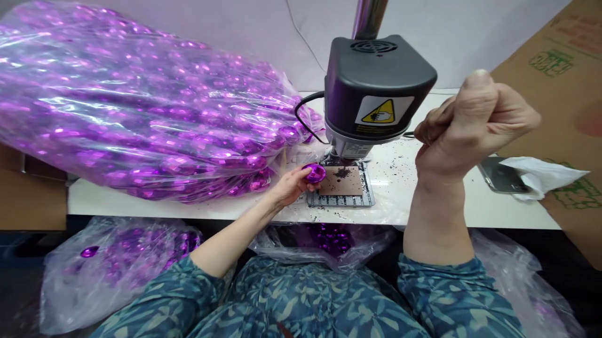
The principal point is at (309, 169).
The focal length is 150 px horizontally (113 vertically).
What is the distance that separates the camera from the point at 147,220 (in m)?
0.858

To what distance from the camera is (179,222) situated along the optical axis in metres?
0.845

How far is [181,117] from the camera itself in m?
0.353

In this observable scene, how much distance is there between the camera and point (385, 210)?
14.96 inches

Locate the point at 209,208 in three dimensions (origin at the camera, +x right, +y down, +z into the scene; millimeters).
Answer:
(-283, 146, 422)

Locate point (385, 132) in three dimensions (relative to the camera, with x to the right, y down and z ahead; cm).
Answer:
(7.4, -4.7, 14.5)

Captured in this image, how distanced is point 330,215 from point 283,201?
147mm

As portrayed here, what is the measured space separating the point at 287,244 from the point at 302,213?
0.167 metres

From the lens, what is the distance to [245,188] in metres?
0.395

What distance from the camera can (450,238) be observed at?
0.194 metres

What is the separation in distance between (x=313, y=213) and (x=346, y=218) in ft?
0.273

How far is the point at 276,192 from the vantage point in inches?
11.72

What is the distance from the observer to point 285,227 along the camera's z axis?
0.510 meters

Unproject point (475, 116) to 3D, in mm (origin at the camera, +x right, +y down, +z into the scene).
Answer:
(121, -52, 109)

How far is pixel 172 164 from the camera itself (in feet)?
0.860
